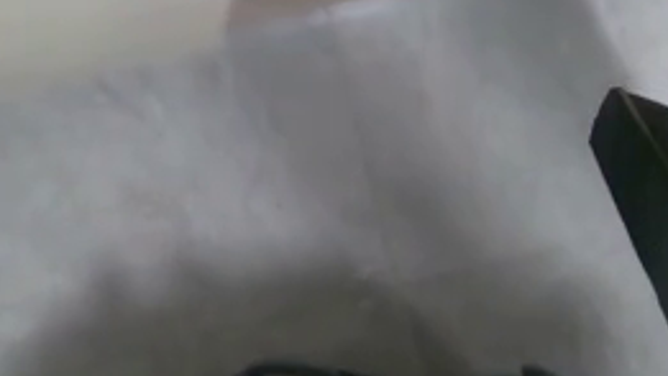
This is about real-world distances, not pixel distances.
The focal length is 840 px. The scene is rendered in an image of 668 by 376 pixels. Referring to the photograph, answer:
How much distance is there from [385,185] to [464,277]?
0.107 m

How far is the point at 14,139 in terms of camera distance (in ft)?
2.256

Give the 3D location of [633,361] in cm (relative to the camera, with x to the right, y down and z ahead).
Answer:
(26.3, 15.4, 78.5)

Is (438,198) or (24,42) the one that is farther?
(438,198)

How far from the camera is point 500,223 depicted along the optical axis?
2.533 feet

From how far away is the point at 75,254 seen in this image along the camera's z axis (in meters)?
0.690

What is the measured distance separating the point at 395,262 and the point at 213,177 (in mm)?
176

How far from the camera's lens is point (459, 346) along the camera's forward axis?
753 mm

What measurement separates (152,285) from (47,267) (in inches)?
3.53

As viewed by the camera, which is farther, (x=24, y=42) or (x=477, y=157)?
(x=477, y=157)

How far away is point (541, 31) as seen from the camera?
2.628 feet

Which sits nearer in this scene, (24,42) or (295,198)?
(24,42)

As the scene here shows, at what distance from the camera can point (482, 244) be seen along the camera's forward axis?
76.7 centimetres

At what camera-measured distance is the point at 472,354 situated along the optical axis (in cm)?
75.5

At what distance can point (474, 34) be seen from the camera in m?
0.788

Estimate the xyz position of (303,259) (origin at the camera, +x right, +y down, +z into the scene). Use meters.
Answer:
(-0.028, 0.061, 0.731)

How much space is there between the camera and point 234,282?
0.717m

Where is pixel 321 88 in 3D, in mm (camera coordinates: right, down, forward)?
(-13, -90, 752)

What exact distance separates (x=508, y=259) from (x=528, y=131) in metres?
0.118

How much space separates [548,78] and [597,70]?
0.049 metres

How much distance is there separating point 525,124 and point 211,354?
35.1cm
